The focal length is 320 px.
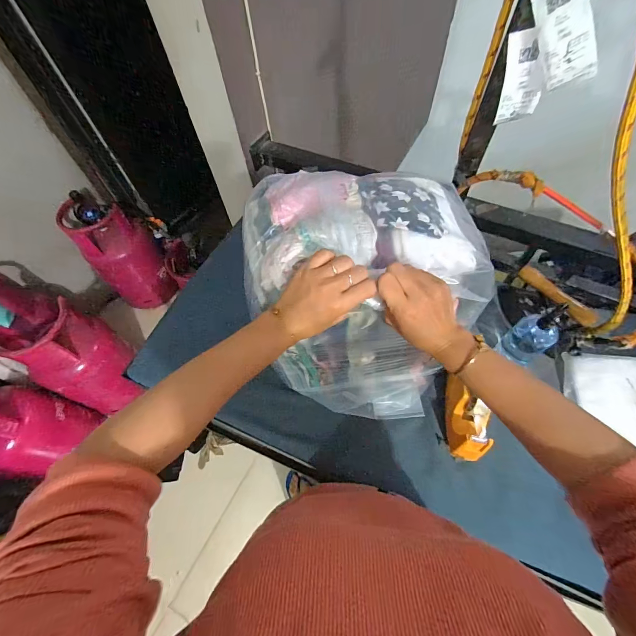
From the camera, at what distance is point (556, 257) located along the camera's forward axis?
0.785 meters

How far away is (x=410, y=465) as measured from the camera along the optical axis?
0.669 metres

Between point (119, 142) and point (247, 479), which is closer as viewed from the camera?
point (247, 479)

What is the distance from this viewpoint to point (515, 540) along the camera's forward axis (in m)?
0.579

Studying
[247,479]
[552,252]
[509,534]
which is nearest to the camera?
[509,534]

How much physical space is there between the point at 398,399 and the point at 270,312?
435 millimetres

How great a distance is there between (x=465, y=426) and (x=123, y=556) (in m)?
0.592

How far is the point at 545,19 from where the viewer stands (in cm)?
42.4

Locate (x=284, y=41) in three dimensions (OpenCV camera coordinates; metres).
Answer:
(-0.116, -0.969, 1.135)

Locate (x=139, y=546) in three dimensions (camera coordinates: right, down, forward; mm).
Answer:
(-126, 161, 228)

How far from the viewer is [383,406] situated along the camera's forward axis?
694mm

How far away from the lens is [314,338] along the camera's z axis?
49.0 centimetres

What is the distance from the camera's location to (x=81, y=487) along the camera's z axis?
0.239 metres

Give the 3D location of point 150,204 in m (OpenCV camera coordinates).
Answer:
(-0.941, -0.635, 1.815)

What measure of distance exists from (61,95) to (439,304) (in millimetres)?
1758

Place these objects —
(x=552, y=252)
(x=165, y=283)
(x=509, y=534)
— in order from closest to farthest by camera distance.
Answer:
1. (x=509, y=534)
2. (x=552, y=252)
3. (x=165, y=283)

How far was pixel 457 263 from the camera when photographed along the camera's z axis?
40.8 cm

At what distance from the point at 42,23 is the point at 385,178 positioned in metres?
1.577

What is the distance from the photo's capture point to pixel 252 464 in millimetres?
1411

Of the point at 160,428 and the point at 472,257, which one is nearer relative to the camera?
the point at 160,428

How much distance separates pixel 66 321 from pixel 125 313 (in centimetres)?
93.2

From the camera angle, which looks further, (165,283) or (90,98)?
(165,283)

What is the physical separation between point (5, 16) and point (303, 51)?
39.26 inches
